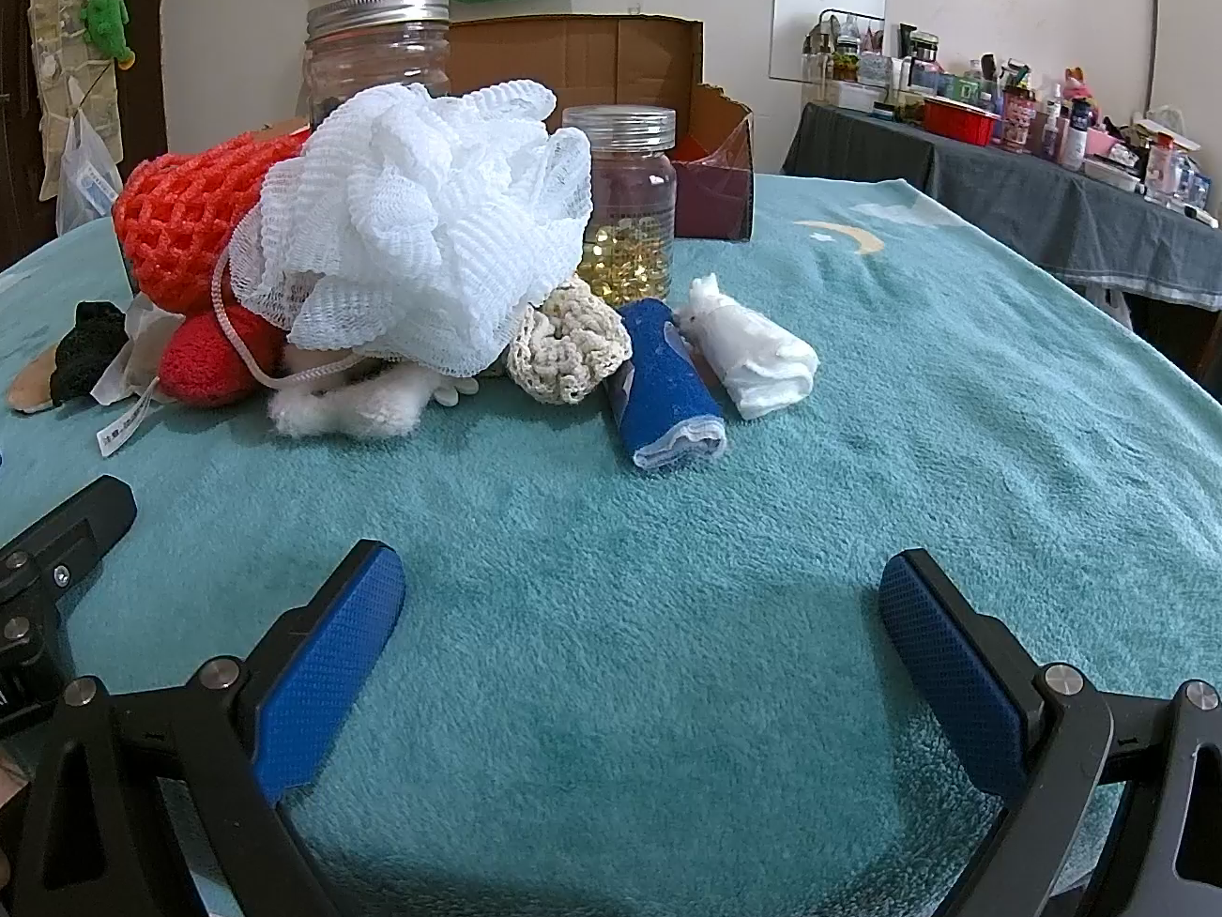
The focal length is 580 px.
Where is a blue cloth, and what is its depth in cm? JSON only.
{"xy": [667, 413], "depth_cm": 14.0}
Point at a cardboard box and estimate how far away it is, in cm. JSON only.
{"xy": [631, 57], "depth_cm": 47.1}
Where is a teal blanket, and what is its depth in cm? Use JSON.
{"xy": [641, 756], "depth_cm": 7.9}
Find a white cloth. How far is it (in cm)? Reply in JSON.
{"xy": [421, 219], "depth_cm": 11.8}
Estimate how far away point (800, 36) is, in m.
1.19
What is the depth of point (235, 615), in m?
0.09
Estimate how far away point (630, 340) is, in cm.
16.1
